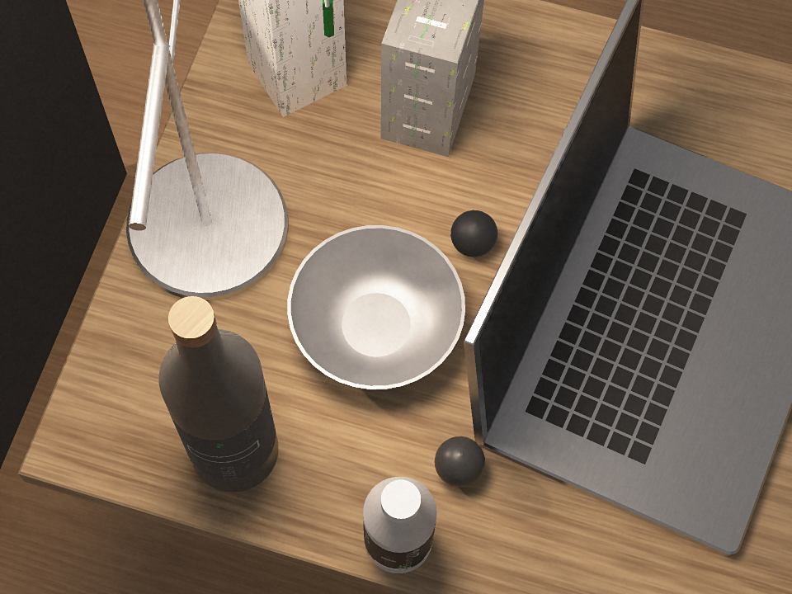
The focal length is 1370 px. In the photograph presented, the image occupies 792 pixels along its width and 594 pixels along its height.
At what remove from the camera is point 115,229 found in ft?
6.661

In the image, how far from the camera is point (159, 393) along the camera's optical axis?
1.195m

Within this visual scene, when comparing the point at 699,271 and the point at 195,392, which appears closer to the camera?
the point at 195,392

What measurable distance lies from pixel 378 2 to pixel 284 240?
0.281 metres

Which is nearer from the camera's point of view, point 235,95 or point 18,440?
point 235,95

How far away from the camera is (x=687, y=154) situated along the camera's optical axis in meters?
1.282

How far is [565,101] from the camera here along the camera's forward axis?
1317 millimetres

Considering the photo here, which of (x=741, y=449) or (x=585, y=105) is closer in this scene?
(x=585, y=105)

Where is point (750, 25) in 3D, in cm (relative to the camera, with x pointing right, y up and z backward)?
(56.7, 43.4, -218.7)

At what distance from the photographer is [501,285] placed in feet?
3.274

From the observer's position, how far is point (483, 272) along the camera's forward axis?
1.245 m

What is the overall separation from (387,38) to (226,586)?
93.3 centimetres

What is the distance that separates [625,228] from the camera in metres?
1.250

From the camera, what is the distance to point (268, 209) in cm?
125.1

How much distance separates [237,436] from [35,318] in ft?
2.982

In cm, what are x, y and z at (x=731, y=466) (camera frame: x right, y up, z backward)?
(28.6, -14.4, -116.4)

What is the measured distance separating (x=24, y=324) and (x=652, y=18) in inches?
43.00
